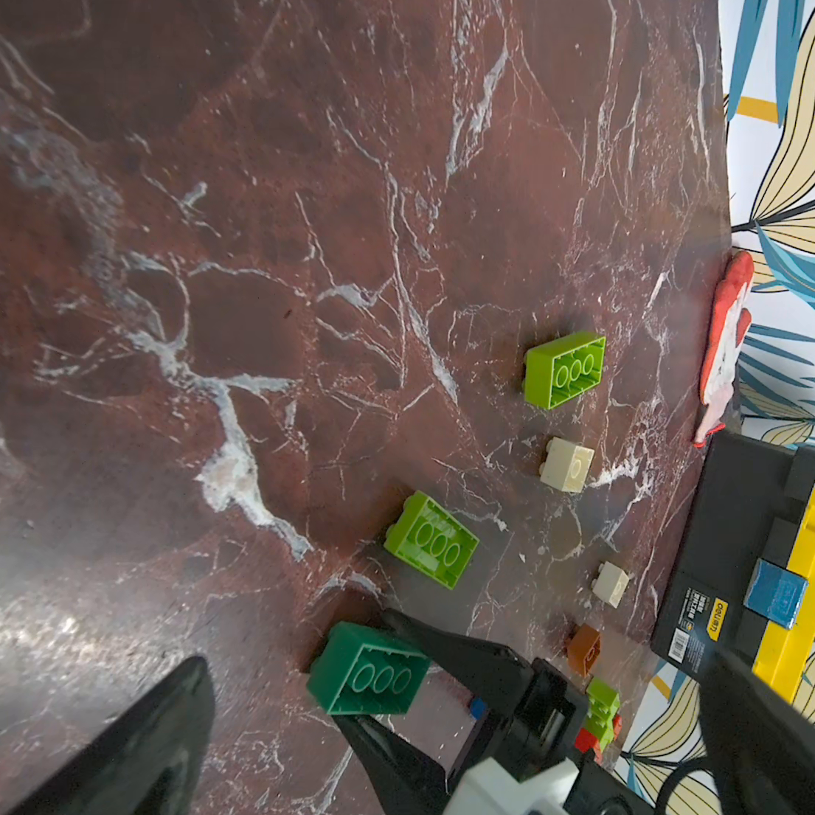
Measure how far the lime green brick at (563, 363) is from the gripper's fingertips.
roughly 9.4 in
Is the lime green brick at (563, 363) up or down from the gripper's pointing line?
down
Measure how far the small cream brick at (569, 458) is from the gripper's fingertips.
roughly 10.4 in
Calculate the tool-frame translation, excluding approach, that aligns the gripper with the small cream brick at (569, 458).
right: 3.1 in and down: 4.2 in
